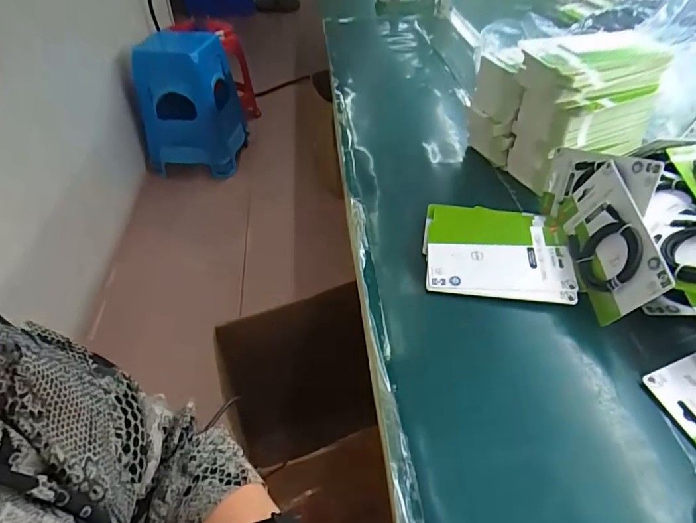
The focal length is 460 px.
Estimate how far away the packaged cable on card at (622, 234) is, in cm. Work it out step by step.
Opposite edges: (580, 185), (641, 306)
Actual size ≈ 16.3 cm
Size in the image = √((641 - 580)² + (306 - 185)²) = 136 px
Distance = focal length · actual size / size in the image = 460 · 16.3 / 136 = 55.1 cm
